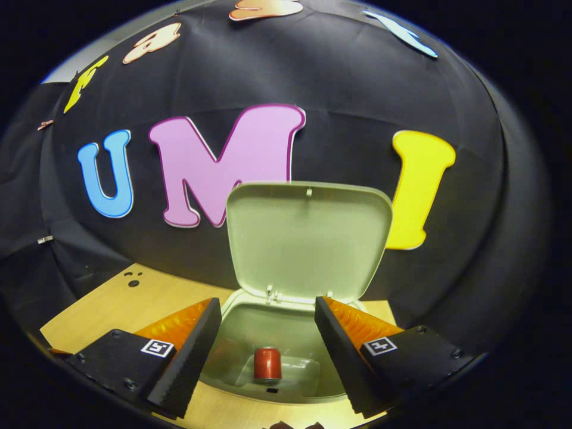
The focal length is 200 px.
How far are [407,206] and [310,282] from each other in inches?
10.54

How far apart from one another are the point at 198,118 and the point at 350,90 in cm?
29.8

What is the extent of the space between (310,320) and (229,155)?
367 millimetres

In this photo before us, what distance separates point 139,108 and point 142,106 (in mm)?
12

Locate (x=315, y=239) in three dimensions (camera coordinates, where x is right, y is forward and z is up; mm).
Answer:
(34, 216, -32)

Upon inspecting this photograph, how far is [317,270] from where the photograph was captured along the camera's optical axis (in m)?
0.23

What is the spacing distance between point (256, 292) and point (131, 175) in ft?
1.50

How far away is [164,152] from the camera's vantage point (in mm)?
345

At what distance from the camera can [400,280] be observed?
1.465ft

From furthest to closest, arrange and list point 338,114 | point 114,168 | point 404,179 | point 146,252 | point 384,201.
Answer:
point 146,252 > point 114,168 > point 404,179 > point 338,114 > point 384,201

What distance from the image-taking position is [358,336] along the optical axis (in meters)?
0.08

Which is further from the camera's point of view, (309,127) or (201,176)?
(201,176)

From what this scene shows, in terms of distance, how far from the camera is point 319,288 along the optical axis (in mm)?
245

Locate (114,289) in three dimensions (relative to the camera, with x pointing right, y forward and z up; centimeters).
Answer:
(-69.6, 48.2, -35.0)

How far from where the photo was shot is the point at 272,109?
29.5cm

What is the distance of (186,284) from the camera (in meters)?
0.63

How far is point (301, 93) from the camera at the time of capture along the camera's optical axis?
277 mm

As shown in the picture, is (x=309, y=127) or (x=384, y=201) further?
(x=309, y=127)

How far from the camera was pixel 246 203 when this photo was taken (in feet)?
0.69

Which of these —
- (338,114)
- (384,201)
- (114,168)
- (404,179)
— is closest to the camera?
(384,201)

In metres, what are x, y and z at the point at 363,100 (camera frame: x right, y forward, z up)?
(0.146, 0.265, 0.232)

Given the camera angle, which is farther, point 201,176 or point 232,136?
point 201,176

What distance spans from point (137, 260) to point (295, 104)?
0.88 meters
